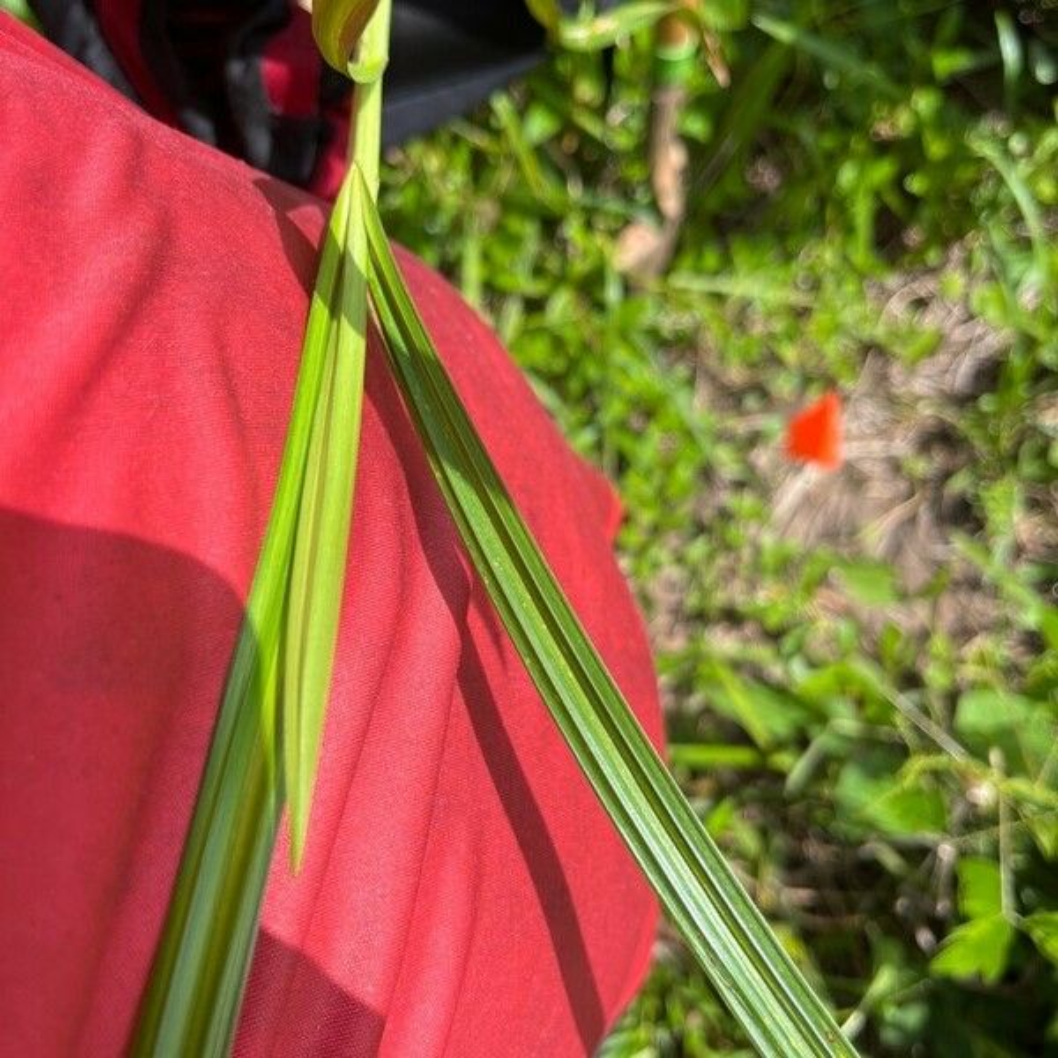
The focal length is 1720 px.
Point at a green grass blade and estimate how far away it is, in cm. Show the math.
Location: (237, 762)
Edges: (187, 1051), (350, 184)
Span in the image = sqrt((350 - 187)^2 + (1051 - 184)^2) = 882 px
Actual span: about 17.5 cm
Distance = focal length * actual span / span in the image = 1720 * 17.5 / 882 = 34.1 cm
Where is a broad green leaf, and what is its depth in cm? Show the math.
Location: (323, 536)
Edges: (297, 864), (360, 187)
Span in the image = sqrt((360 - 297)^2 + (864 - 187)^2) = 680 px
Actual span: about 14.4 cm
Distance = focal length * actual span / span in the image = 1720 * 14.4 / 680 = 36.4 cm
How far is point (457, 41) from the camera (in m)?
0.535
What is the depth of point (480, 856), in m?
0.376
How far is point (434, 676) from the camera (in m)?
0.366
